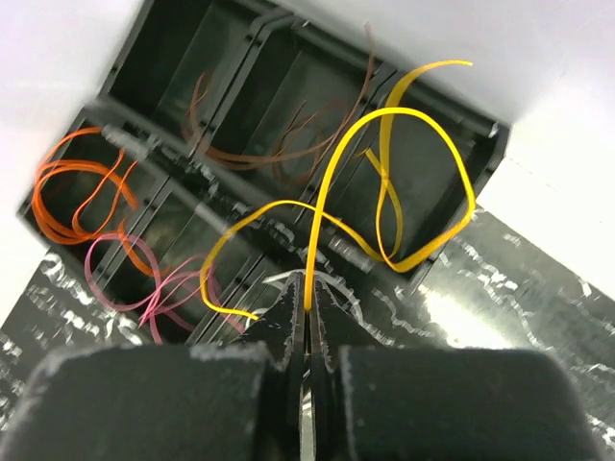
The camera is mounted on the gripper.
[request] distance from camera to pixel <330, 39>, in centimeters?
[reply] 37.0 cm
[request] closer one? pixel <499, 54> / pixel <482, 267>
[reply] pixel <499, 54>
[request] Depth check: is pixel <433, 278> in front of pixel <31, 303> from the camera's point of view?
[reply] yes
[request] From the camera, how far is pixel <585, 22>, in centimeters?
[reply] 19.0 cm
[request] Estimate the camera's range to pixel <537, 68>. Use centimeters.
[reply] 24.6 cm
